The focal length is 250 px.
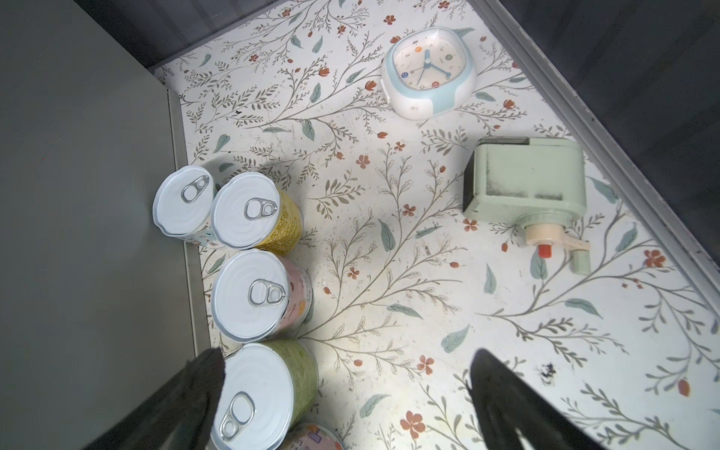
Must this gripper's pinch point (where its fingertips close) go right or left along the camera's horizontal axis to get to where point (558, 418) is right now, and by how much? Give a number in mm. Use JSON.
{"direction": "right", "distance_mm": 54}

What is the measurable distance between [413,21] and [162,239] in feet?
1.355

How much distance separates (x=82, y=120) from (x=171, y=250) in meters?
0.138

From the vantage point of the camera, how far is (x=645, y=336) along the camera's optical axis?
20.4 centimetres

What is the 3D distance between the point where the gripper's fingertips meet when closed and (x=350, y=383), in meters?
0.174

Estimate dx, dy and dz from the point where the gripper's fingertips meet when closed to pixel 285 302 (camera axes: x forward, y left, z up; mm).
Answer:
(121, 51, -16)

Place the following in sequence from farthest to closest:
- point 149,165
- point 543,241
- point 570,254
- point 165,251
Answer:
1. point 149,165
2. point 165,251
3. point 570,254
4. point 543,241

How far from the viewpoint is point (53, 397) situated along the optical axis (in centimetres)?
15.1

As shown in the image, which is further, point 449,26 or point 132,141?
point 449,26

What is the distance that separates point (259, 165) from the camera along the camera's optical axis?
0.337 metres

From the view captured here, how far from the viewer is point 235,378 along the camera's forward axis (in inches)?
8.02

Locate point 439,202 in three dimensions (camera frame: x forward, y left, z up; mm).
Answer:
(271, -99, 17)

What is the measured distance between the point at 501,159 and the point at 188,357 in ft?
1.116

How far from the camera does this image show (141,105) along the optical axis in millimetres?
320

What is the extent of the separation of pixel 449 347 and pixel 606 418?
11.7cm

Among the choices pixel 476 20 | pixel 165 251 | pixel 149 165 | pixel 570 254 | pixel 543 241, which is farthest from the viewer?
pixel 476 20

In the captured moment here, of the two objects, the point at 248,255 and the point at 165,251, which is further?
the point at 165,251

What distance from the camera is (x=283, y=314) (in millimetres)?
213

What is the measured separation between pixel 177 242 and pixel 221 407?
17.7 centimetres

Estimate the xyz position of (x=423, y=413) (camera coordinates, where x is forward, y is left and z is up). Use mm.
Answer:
(221, -67, -160)

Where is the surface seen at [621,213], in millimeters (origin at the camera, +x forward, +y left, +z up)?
(233, -254, 5)

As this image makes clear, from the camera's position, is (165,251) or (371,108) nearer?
(165,251)

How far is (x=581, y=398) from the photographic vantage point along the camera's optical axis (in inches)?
7.94

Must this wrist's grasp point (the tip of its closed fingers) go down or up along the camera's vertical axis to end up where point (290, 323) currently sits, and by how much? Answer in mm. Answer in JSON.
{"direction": "down", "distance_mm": 40}

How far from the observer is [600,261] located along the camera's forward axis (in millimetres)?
225

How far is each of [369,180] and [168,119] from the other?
1.009 ft

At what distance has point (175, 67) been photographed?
43.2cm
